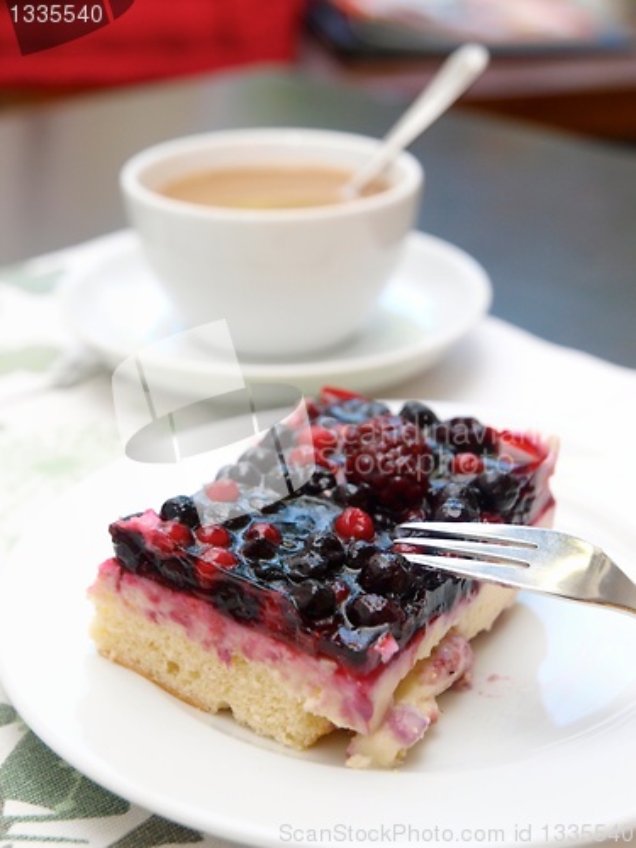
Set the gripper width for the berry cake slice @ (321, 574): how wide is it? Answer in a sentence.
That'd be about 80 millimeters.
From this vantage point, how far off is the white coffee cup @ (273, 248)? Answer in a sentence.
It's about 550 millimeters away.
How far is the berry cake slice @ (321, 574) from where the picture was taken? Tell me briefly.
414 millimeters.
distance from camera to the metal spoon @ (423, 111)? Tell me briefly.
607 millimeters from the camera.
